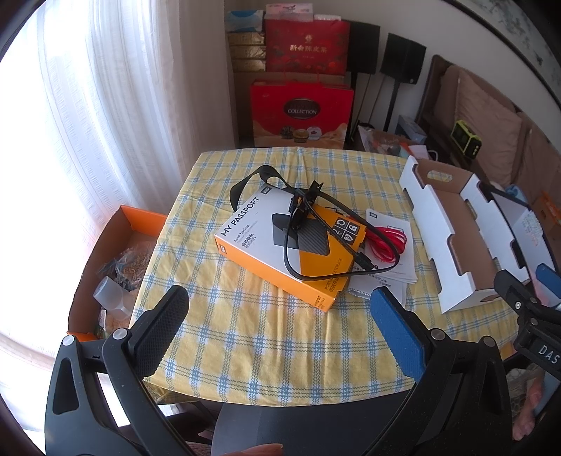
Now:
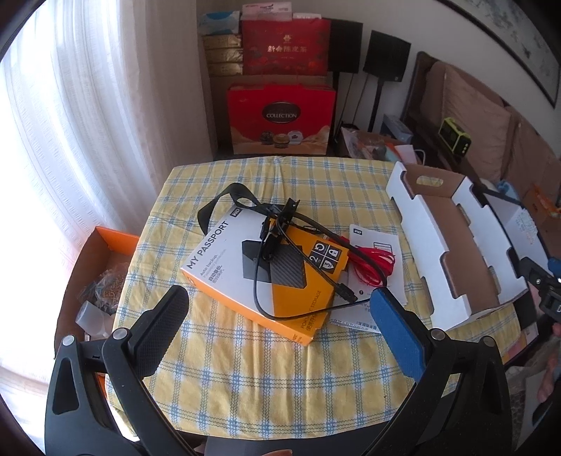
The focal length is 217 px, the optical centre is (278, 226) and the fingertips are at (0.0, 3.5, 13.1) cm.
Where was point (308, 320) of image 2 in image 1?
[331, 283]
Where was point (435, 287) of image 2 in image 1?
[442, 268]
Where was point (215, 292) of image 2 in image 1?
[247, 256]
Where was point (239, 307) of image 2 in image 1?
[268, 271]
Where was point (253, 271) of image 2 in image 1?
[283, 239]
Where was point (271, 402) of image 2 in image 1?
[292, 365]
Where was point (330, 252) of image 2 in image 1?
[349, 227]
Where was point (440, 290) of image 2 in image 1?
[447, 270]
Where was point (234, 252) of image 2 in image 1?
[265, 222]
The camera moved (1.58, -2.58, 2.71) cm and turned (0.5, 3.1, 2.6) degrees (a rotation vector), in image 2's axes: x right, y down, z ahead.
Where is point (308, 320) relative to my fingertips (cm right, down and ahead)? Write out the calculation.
Same point in image 1: (331, 283)
Lens distortion: too large to triangulate
Depth ≈ 16.5 cm
Right of the camera ≈ 2.4 cm
Down from the camera ≈ 7.8 cm
Offset = (right, down, depth) − fingertips = (2.4, 7.8, 16.5) − (0.0, 3.5, 13.1) = (2.4, 4.3, 3.4) cm
Between the fingers? no
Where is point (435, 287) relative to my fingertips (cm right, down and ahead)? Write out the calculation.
Same point in image 1: (442, 268)
Lens distortion: too large to triangulate
Depth ≈ 19.4 cm
Right of the camera ≈ 18.0 cm
Down from the camera ≈ 7.1 cm
Offset = (right, down, depth) − fingertips = (18.0, 7.1, 19.4) − (0.0, 3.5, 13.1) = (18.0, 3.6, 6.3) cm
Between the fingers? no
